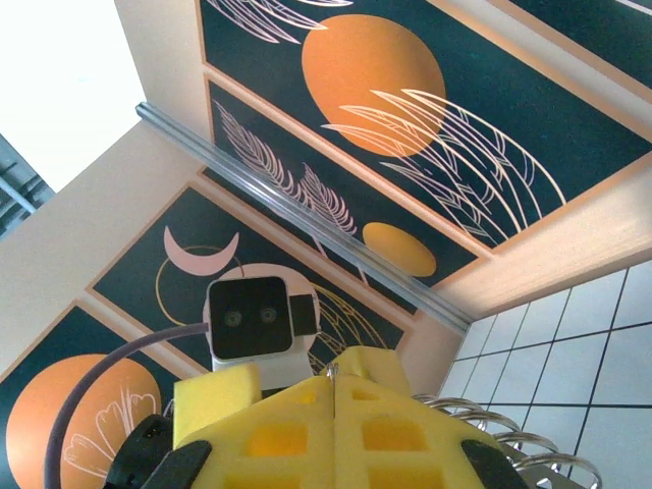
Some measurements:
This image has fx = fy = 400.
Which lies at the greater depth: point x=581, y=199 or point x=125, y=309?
Point x=125, y=309.
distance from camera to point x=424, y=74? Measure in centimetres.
50.0 cm.
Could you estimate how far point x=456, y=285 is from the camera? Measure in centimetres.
85.7 cm.
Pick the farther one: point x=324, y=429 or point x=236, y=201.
Point x=236, y=201.
